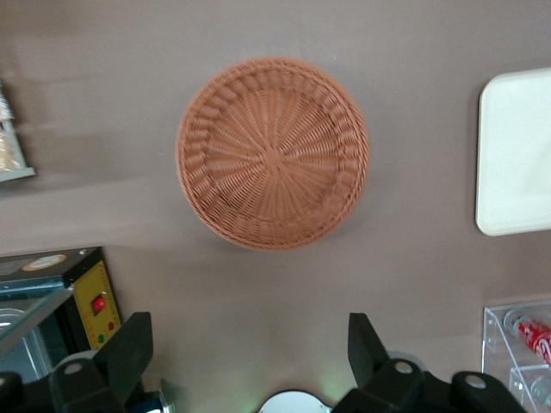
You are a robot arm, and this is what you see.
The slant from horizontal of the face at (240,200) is 2°.
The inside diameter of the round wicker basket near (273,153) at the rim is 275 mm.
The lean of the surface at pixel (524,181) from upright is 90°.
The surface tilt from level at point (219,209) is 52°.
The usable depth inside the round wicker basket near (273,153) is 47 mm.
